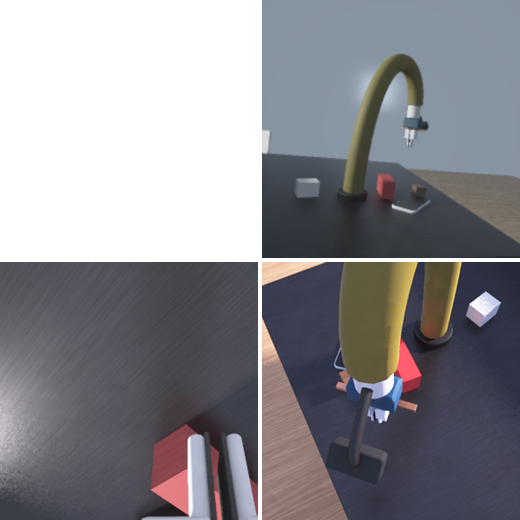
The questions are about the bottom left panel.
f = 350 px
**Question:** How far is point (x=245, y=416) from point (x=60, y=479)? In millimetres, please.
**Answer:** 200 mm.

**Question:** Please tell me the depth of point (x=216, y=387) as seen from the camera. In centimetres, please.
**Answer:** 27.3 cm.

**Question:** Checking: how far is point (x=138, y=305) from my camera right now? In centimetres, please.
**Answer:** 24.2 cm.

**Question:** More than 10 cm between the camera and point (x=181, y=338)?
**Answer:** Yes.

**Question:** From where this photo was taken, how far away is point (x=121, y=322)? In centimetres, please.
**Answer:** 25.1 cm.

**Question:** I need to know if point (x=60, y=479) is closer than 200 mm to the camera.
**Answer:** No.

